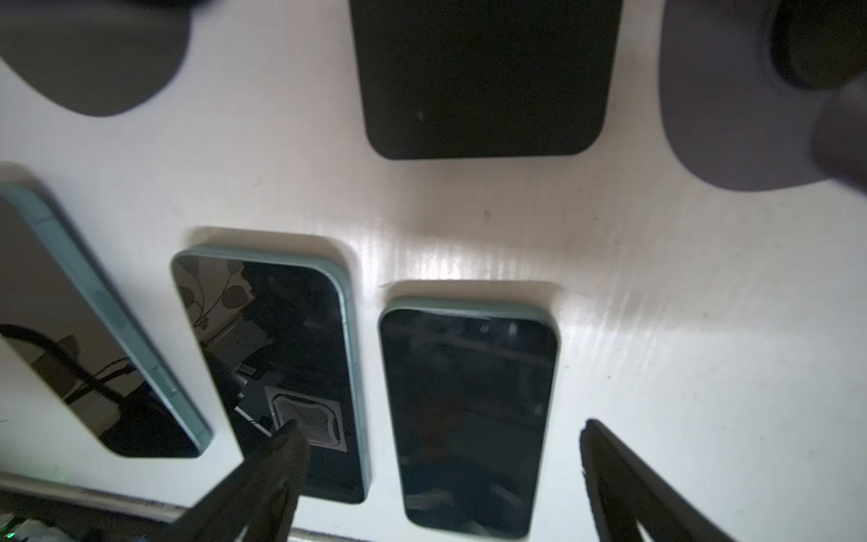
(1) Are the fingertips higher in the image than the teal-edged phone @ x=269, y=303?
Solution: No.
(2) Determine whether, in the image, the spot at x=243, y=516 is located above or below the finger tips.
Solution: The spot at x=243, y=516 appears below the finger tips in the image.
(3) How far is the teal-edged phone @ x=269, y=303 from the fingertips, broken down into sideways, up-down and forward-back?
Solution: Move 70 mm left, 18 mm up and 42 mm forward.
